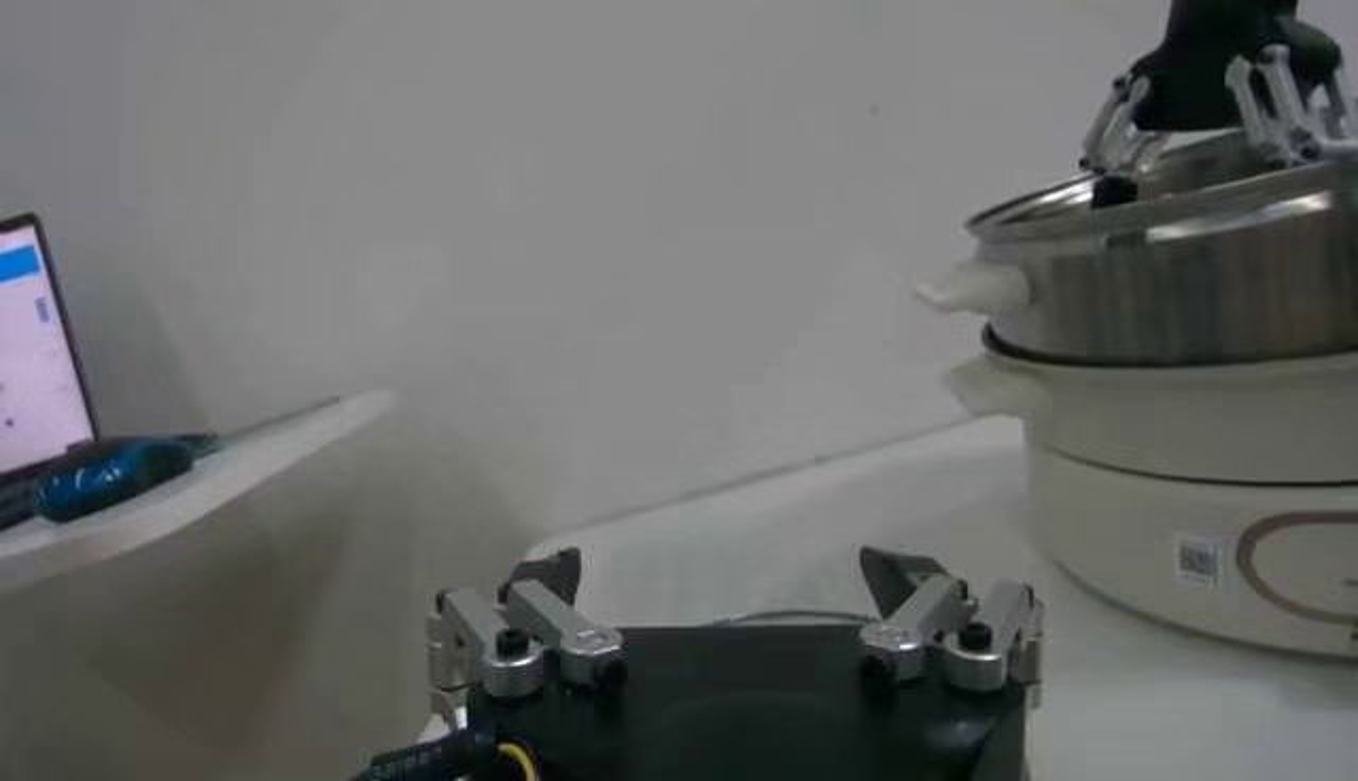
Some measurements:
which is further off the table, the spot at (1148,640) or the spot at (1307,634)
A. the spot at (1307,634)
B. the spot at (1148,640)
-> A. the spot at (1307,634)
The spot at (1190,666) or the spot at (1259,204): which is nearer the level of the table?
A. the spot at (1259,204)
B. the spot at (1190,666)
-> B. the spot at (1190,666)
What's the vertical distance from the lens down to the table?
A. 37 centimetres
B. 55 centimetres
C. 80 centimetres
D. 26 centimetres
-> D. 26 centimetres
